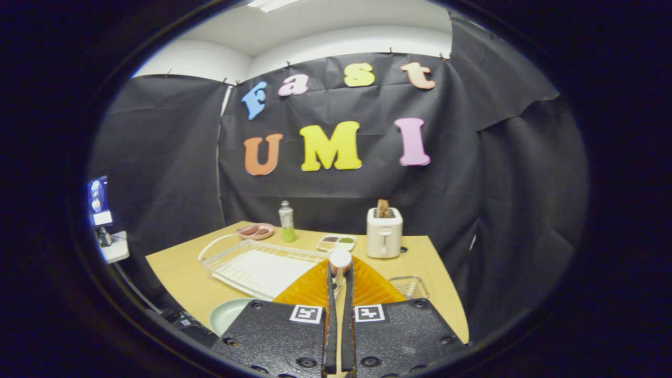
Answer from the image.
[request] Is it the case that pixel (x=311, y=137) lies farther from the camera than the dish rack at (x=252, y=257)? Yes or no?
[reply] yes
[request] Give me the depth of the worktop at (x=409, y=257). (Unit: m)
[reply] 0.558 m
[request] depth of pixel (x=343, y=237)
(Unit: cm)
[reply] 79.4 cm
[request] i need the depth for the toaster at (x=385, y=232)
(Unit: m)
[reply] 0.544 m
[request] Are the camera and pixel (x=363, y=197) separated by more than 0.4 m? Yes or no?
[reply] yes
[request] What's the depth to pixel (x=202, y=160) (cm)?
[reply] 90.5 cm
